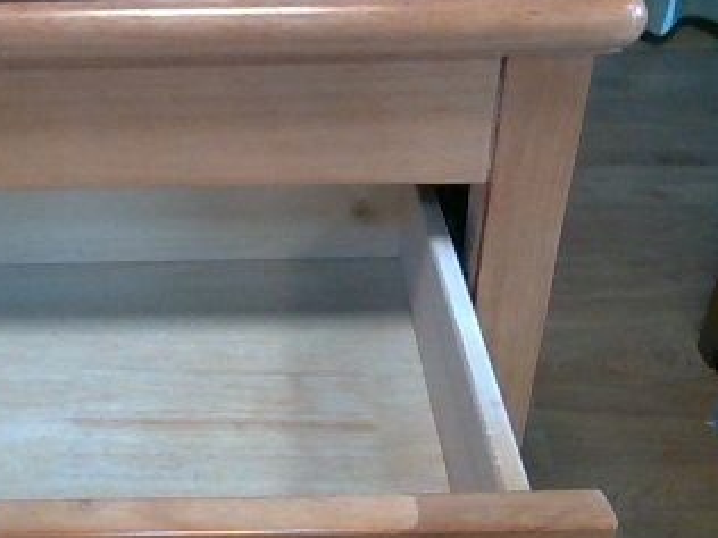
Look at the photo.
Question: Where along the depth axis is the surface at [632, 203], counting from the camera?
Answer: 123.9 cm

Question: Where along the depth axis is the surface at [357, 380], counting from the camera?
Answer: 47.0 cm

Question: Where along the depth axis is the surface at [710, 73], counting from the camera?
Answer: 163.5 cm

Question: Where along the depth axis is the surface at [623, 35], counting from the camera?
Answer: 37.2 cm

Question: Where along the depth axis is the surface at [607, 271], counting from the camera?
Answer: 109.7 cm

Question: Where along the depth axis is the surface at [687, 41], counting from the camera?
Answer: 175.9 cm

